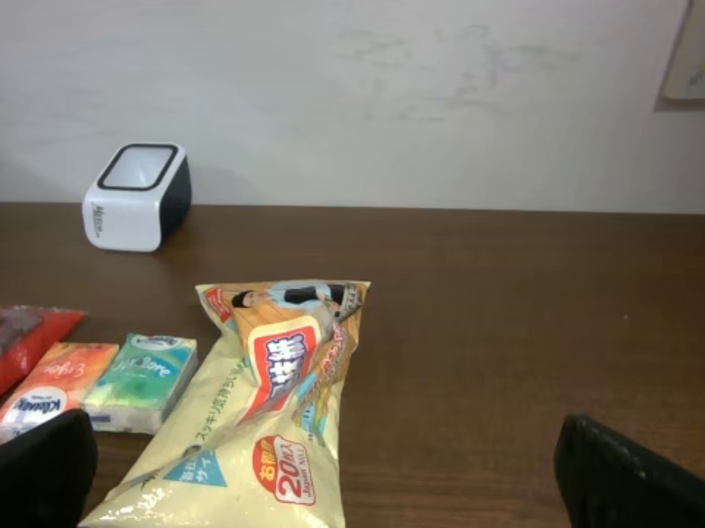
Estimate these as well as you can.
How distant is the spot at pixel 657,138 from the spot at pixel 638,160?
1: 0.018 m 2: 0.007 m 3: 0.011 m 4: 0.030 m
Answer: 4
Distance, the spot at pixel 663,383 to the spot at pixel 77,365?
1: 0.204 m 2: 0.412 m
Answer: 2
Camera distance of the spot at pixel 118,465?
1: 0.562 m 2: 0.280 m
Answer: 2
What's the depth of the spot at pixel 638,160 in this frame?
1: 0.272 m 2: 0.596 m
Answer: 2
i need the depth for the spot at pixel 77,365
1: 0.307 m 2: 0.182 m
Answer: 1
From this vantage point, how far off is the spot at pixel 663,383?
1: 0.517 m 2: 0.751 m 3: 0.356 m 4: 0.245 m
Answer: 3
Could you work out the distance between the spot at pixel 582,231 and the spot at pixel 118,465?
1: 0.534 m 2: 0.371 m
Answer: 1
